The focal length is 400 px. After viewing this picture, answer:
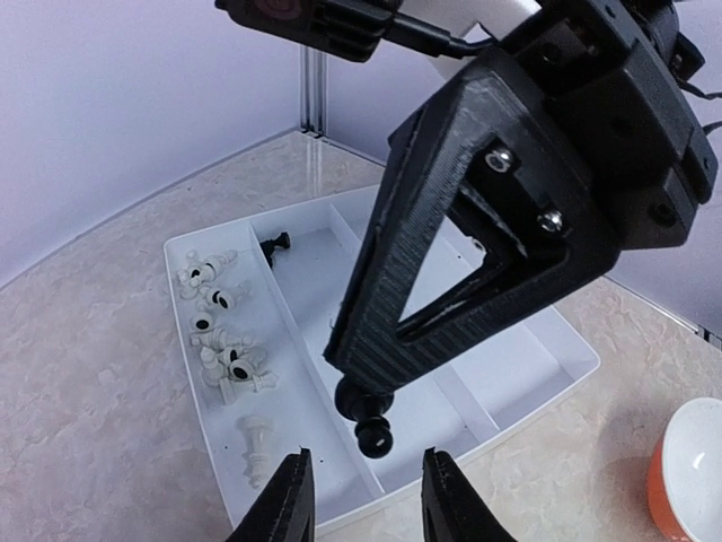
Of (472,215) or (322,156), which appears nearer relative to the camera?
(472,215)

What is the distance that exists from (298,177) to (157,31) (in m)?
0.255

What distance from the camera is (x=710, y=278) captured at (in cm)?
34.5

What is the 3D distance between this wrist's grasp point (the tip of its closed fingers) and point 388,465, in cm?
15.5

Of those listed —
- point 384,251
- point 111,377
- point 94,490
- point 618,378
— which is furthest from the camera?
point 618,378

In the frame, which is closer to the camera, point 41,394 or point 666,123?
point 666,123

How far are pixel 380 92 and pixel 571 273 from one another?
50.8 cm

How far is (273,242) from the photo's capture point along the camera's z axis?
1.201ft

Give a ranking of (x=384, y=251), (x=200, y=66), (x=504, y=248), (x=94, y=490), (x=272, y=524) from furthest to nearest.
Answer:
(x=200, y=66) > (x=94, y=490) > (x=504, y=248) > (x=384, y=251) > (x=272, y=524)

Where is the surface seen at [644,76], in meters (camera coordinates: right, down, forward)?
(0.062, -0.043, 0.065)

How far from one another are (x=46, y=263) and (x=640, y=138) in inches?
19.50

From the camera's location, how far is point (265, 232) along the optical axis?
365 mm

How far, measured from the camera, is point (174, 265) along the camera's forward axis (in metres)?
0.326

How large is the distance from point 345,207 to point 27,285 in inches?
14.02

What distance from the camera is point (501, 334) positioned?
0.313 metres

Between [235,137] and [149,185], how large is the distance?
14.7 centimetres

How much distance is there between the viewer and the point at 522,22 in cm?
9.1

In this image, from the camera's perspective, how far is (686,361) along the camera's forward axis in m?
0.291

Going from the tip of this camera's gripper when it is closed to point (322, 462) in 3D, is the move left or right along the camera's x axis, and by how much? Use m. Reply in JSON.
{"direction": "left", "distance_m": 0.027}

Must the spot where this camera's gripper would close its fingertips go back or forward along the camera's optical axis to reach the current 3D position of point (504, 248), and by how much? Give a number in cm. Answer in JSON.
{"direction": "forward", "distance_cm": 1.8}

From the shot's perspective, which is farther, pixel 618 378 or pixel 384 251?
pixel 618 378

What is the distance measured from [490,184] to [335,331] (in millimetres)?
55

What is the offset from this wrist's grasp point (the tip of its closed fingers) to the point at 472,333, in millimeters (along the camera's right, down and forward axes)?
(26, -35, 1)

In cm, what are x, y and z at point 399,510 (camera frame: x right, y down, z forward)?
(2.3, 14.5, 21.2)

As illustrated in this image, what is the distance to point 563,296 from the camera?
9.5cm

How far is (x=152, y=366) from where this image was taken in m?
0.274

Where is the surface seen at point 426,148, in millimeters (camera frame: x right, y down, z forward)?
(15, -29, 90)
